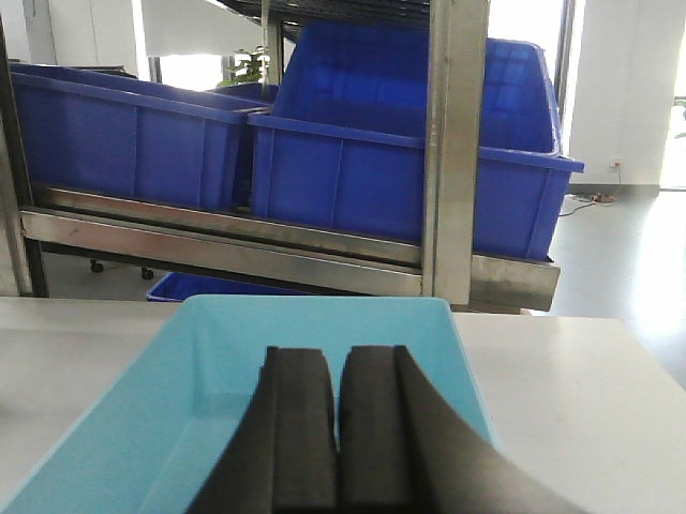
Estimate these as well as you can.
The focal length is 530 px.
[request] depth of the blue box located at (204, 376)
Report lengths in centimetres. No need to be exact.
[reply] about 49 centimetres
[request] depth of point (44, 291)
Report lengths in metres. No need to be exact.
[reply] about 0.82 metres
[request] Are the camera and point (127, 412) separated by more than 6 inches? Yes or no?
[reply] yes
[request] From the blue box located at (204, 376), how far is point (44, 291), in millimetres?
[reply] about 460 millimetres
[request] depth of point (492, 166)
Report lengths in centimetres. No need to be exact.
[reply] about 72 centimetres
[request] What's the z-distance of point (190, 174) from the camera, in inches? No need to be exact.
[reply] about 31 inches
